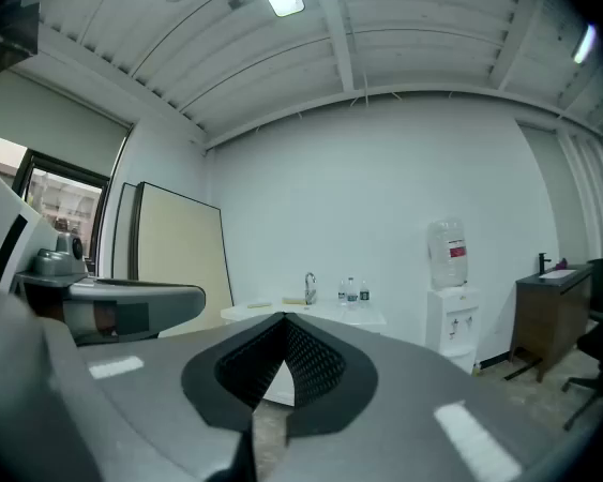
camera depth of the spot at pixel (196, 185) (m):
1.7
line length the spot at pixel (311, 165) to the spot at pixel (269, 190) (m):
0.5
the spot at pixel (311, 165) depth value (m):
1.5
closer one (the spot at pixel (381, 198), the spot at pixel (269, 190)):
spot at pixel (381, 198)
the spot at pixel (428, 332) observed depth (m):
1.0
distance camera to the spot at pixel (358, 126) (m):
1.3
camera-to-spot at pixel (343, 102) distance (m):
1.4
